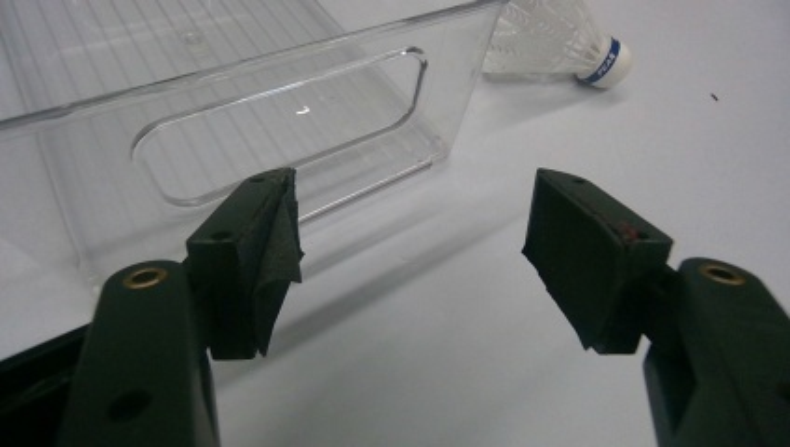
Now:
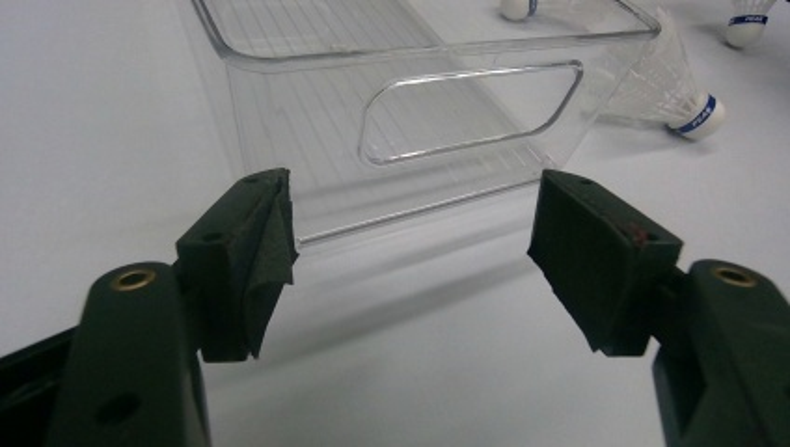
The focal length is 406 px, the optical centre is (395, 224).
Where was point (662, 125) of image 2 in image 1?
[570, 76]
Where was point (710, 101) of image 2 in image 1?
[614, 46]
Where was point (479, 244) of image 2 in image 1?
[359, 254]
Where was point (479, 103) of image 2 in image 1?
[366, 82]
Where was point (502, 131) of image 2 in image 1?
[390, 112]
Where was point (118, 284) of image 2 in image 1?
on the gripper
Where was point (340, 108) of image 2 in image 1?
[113, 159]
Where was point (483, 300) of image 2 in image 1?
[361, 319]
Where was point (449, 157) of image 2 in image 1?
[328, 154]
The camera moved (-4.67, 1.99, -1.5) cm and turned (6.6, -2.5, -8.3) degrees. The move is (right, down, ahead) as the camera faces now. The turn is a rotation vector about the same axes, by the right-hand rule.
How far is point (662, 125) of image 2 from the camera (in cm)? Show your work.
Match in image 1: (570, 76)
Lens distortion: small
Corrected for the turn = (570, 76) rotated by (-6.6, 2.5, 8.3) degrees = (602, 152)
Disparity in x = 602 - 662 = -60 px
Pixels from centre = 602 - 395 = 207 px
Depth = (focal length · move right - pixels from centre · move ahead) / disparity = (406 · (-4.67) - 207 · (-1.5)) / (-60) = (-1896.02 - (-310.5)) / (-60) = -1585.52 / (-60) = 26.4 cm
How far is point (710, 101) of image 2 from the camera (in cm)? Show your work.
Match in image 1: (614, 46)
Lens distortion: small
Corrected for the turn = (614, 46) rotated by (-6.6, 2.5, 8.3) degrees = (648, 129)
Disparity in x = 648 - 710 = -62 px
Pixels from centre = 648 - 395 = 253 px
Depth = (focal length · move right - pixels from centre · move ahead) / disparity = (406 · (-4.67) - 253 · (-1.5)) / (-62) = (-1896.02 - (-379.5)) / (-62) = -1516.52 / (-62) = 24.5 cm
